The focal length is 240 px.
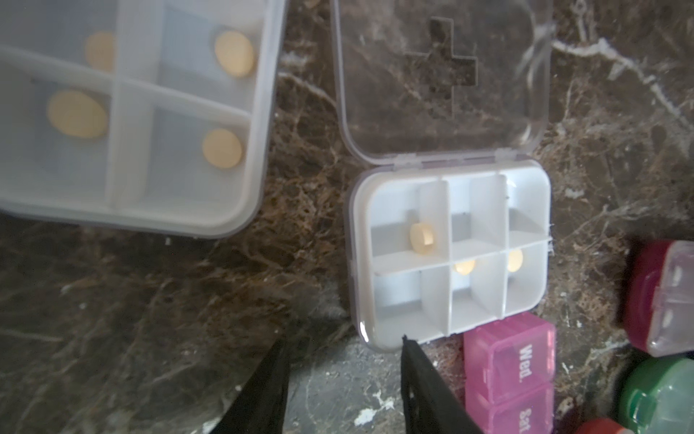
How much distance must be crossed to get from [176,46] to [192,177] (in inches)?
1.40

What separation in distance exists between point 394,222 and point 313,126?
0.05 metres

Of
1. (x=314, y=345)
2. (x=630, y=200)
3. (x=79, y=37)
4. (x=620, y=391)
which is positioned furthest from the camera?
(x=620, y=391)

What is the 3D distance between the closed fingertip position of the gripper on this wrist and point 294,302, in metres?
0.03

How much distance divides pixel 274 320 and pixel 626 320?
8.82 inches

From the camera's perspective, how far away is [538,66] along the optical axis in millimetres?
120

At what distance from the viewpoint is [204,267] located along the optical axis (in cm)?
8.6

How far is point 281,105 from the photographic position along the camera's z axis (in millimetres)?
87

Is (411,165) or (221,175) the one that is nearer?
(221,175)

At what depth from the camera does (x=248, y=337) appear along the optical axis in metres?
0.09

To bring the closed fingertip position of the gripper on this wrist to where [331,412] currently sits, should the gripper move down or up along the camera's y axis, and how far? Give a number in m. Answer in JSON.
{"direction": "down", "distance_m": 0.031}

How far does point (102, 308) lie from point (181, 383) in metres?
0.04

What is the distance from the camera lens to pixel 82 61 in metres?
0.07

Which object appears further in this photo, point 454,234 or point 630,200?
point 630,200

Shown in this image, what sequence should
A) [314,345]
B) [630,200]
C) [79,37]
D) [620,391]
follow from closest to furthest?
[79,37], [314,345], [630,200], [620,391]

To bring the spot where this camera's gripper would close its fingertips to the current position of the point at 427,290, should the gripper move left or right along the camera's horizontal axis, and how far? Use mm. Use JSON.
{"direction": "right", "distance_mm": 36}

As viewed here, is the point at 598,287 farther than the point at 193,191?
Yes

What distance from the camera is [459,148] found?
112mm

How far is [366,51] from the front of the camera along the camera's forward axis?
0.09 meters

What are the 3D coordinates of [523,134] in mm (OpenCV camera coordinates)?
(90, -39, 122)

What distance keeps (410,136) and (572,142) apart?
0.332ft

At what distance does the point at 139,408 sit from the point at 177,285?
0.04 meters

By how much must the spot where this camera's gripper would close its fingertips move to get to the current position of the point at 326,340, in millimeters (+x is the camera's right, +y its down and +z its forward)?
(-7, -2, 8)

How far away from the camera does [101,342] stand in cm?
7.9

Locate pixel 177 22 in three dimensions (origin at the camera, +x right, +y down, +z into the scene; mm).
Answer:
(-48, -53, 71)

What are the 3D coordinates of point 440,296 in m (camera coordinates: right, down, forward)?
(0.039, 0.030, 0.097)

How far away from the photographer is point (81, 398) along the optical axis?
0.08m
